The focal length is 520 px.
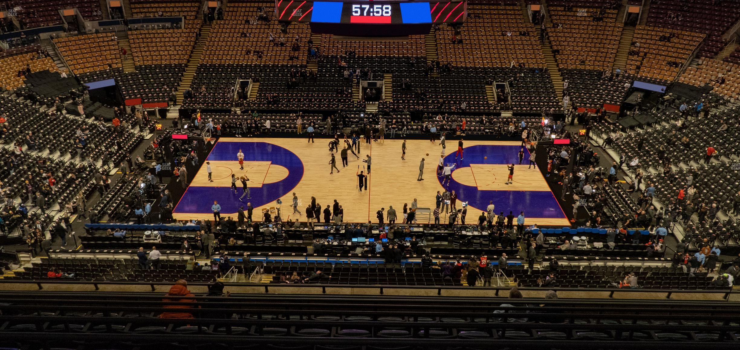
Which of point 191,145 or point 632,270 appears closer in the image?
point 632,270

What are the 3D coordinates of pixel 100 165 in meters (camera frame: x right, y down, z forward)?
(-15.07, -0.55, 28.83)

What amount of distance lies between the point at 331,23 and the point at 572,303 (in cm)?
1555

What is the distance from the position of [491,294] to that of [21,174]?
24235 millimetres

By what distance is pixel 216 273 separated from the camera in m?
19.3

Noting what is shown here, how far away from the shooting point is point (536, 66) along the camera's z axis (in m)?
42.1

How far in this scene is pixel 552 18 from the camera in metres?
46.2

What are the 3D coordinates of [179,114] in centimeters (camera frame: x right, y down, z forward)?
(-1380, -442, 3744)

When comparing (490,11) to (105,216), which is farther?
(490,11)

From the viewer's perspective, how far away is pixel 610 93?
39125 mm

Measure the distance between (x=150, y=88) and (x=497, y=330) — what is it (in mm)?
37950

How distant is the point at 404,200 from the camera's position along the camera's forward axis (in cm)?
2631

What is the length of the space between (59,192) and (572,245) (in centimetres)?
2408

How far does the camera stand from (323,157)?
3164 cm

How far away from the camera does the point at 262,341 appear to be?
5.89 meters

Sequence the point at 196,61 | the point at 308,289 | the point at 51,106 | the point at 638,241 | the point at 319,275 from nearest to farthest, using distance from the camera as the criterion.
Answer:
the point at 308,289
the point at 319,275
the point at 638,241
the point at 51,106
the point at 196,61

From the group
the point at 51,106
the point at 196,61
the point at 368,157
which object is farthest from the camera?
the point at 196,61

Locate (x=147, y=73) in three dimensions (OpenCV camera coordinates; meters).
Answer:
(-17.51, -7.94, 40.53)

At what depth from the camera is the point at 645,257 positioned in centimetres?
2178

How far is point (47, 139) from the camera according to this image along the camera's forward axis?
28.8m

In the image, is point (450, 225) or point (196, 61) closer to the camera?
point (450, 225)

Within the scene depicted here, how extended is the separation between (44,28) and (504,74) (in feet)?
119

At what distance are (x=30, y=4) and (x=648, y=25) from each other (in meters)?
51.0
